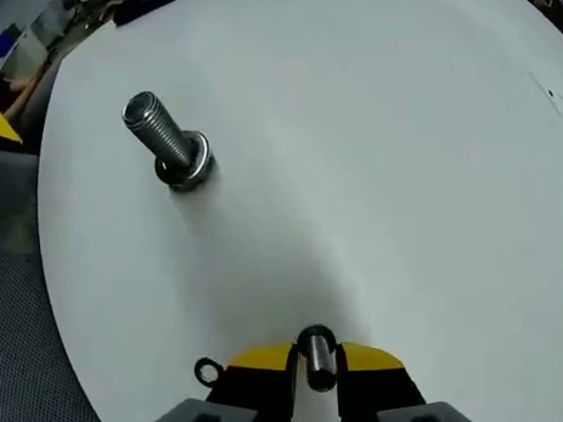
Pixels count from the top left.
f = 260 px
Can you see whether point (x=320, y=58) or point (x=101, y=280) is farther from the camera? Answer: point (x=320, y=58)
How far is point (x=341, y=170) from me, looking through this camera? (in cm) Digits only. Answer: 14.9
i need the depth for point (x=291, y=44)
(in cm) Digits only. Answer: 18.7
Point (x=467, y=172) and point (x=412, y=370): which is further from the camera? Answer: point (x=467, y=172)
